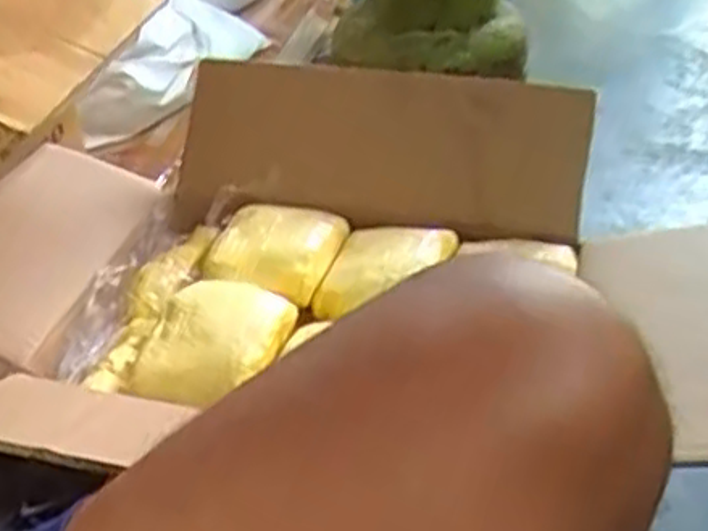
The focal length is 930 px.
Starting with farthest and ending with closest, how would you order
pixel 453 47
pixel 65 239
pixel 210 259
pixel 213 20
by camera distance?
pixel 213 20 → pixel 453 47 → pixel 65 239 → pixel 210 259

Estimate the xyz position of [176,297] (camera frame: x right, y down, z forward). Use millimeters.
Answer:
(-134, 24, 699)

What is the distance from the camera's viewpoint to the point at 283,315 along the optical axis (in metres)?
0.672

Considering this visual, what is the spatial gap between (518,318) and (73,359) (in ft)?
1.566

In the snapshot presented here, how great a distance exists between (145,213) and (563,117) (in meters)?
0.368

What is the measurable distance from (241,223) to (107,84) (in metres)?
0.492

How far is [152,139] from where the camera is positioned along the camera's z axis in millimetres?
1252

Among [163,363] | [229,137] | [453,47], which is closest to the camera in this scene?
[163,363]

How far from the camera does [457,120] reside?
0.824 metres

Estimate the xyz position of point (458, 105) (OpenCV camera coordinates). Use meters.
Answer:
(0.091, -0.139, 0.811)

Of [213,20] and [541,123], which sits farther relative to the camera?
[213,20]

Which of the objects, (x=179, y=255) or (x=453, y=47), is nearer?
(x=179, y=255)

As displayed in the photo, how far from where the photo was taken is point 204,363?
620mm

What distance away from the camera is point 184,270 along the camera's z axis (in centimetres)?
76.5

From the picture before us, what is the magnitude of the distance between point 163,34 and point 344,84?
0.754 m

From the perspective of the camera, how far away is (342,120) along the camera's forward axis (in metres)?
0.842

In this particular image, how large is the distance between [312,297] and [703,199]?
689 mm

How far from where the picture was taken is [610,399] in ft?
0.988

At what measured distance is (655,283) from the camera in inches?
25.30

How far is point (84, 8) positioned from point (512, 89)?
38.9 cm

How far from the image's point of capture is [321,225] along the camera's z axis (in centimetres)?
76.4

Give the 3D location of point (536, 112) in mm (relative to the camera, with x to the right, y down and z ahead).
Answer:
(153, -129, 788)
